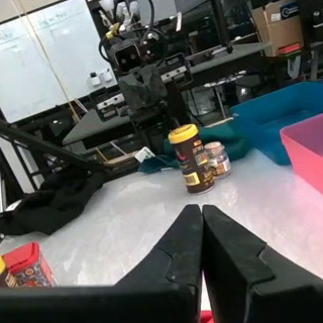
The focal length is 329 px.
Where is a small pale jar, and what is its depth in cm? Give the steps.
Pixel: (217, 159)
Opposite edges: (211, 143), (224, 174)
Span in the image = sqrt((224 - 211)^2 + (174 - 143)^2) = 34 px
Actual span ≈ 6.1 cm
Distance = focal length * actual span / span in the image = 329 * 6.1 / 34 = 59.0 cm
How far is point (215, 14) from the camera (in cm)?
140.4
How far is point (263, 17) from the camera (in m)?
2.27
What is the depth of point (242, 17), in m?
2.73
